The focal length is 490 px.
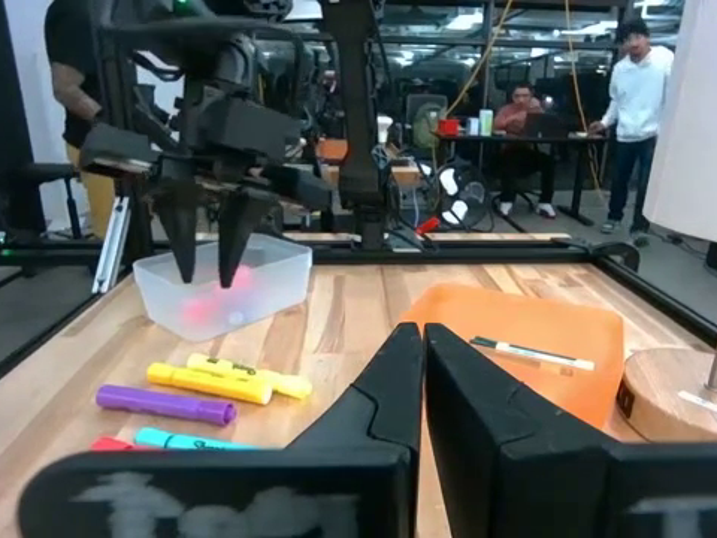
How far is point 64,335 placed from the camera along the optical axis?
1.799ft

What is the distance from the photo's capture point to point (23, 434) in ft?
1.277

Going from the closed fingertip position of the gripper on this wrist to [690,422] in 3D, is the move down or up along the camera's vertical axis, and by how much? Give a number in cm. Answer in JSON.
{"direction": "down", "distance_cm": 9.4}

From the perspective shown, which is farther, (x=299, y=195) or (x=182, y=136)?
(x=299, y=195)

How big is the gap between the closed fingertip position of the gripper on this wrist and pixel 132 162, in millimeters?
298

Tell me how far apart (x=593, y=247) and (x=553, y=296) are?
19.4 cm

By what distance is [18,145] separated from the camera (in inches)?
112.23

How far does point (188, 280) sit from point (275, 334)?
0.634ft

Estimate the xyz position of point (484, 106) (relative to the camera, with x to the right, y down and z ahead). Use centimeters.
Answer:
(109.6, -140.2, 414.2)

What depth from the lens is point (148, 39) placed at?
33.8 cm

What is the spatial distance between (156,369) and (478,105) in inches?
165.33

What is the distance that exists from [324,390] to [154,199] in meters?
0.216

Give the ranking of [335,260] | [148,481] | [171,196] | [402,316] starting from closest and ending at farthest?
[148,481] → [171,196] → [402,316] → [335,260]

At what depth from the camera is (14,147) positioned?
283.1 centimetres

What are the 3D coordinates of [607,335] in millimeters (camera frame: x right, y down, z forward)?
(233, 62, 440)

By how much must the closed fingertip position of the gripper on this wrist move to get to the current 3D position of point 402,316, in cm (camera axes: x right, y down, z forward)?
(3.8, 3.9, 48.8)

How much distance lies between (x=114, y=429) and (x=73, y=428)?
0.108ft

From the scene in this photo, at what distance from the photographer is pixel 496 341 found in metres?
0.494

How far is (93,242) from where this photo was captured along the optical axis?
80.1cm

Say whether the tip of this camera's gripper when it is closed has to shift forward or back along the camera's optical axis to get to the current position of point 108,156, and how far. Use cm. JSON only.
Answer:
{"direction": "forward", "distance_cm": 21.9}

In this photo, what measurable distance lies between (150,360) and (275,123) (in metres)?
0.285

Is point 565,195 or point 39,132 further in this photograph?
point 565,195

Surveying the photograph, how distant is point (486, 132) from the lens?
3.970m

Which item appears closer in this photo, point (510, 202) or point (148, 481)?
point (148, 481)

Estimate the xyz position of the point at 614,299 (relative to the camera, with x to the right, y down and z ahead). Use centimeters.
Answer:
(34.8, 4.1, 64.0)

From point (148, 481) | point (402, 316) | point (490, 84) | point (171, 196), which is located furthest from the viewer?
point (490, 84)

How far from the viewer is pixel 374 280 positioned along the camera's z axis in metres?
0.710
